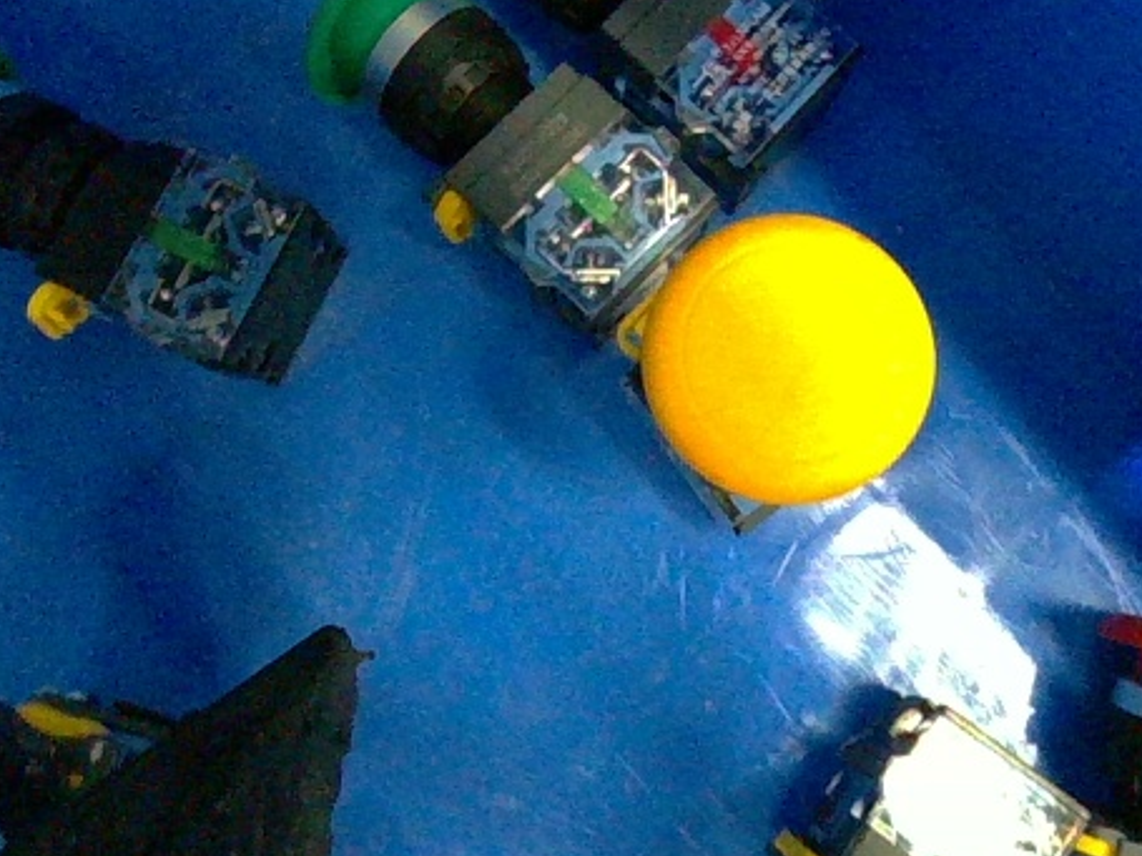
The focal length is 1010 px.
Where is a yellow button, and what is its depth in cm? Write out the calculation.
Pixel: (786, 360)
Edges: (685, 257), (893, 465)
Apparent size = √((893 − 685)² + (465 − 257)²) = 294 px
Real size ≈ 3.7 cm
Depth = focal length × real size ÷ apparent size = 1010 × 3.7 ÷ 294 = 12.7 cm
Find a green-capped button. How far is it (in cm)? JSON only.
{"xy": [410, 28], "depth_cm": 17.9}
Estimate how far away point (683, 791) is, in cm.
19.5
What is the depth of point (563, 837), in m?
0.193
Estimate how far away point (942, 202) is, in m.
0.208
